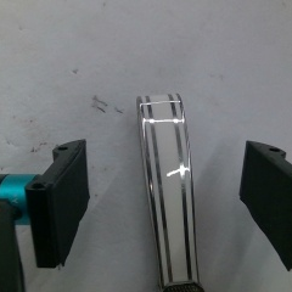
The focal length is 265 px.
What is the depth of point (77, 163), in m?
0.084
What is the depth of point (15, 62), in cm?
12.7
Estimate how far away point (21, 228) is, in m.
0.091
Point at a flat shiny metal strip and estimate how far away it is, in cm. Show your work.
Location: (169, 187)
Edge pixels: (149, 196), (192, 191)
Apparent span = √((192 − 149)² + (196 − 191)²) = 43 px
Actual span ≈ 1.6 cm
Depth = focal length × actual span / apparent span = 265 × 1.6 / 43 = 9.9 cm
